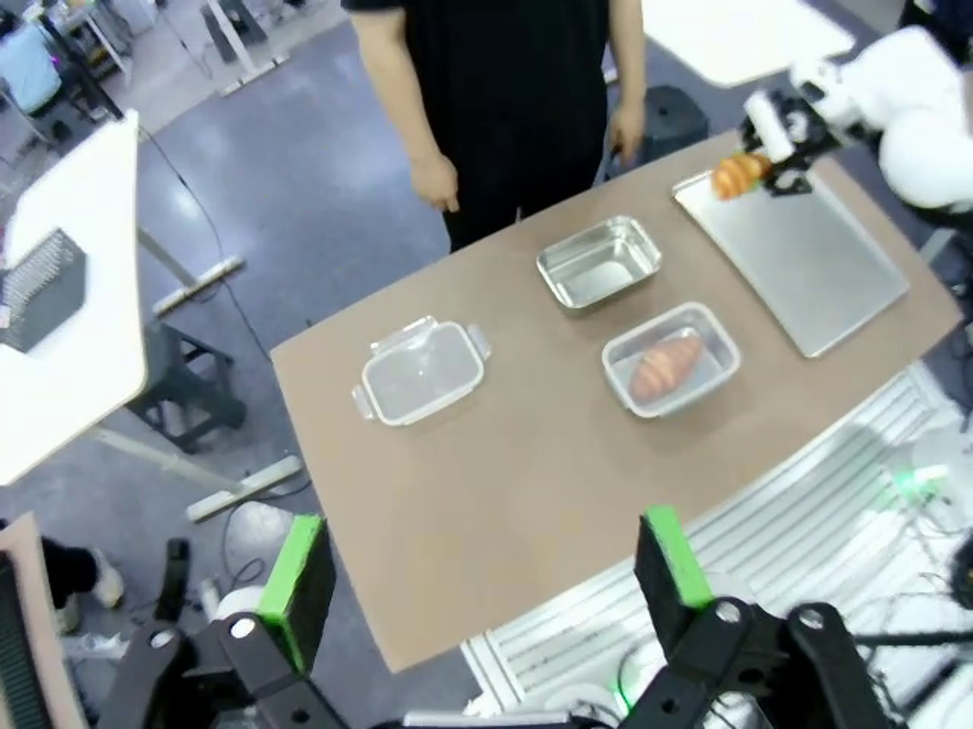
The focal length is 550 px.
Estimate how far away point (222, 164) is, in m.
2.566
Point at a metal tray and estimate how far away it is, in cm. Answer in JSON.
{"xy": [613, 257], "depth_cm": 93.2}
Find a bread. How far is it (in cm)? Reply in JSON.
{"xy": [666, 363], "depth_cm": 79.3}
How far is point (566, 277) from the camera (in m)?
0.926
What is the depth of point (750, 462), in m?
0.757
